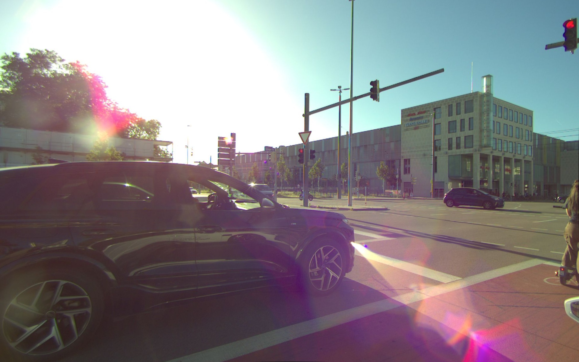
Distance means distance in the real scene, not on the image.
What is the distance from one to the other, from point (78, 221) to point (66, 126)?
54.2 m

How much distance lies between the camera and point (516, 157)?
72749 mm

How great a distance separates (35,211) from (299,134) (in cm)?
1448

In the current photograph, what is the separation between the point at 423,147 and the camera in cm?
6894

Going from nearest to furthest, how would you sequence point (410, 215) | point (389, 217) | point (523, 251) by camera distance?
1. point (523, 251)
2. point (389, 217)
3. point (410, 215)

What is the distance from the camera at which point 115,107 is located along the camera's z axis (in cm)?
5074

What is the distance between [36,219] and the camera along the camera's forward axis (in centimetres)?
257

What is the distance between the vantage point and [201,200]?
183 inches

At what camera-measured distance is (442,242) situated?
754 cm

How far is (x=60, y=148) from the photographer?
39.0 m

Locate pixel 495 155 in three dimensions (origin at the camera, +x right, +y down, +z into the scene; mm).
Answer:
(47292, -6180, 69047)

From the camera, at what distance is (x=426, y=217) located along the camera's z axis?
1299 cm

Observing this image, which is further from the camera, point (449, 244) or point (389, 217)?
point (389, 217)

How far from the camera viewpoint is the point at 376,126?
79928 millimetres

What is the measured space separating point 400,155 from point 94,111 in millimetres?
64273

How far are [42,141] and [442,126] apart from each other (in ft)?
234

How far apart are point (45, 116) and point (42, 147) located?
781 centimetres

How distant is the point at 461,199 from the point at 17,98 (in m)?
61.3

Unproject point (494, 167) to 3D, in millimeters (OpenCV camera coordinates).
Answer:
(44248, -3180, 64745)

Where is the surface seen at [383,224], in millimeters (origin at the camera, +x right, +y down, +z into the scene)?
(3221, 1410, 10435)

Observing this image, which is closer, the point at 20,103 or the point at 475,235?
the point at 475,235

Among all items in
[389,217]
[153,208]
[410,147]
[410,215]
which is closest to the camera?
[153,208]

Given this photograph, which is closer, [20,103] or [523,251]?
[523,251]
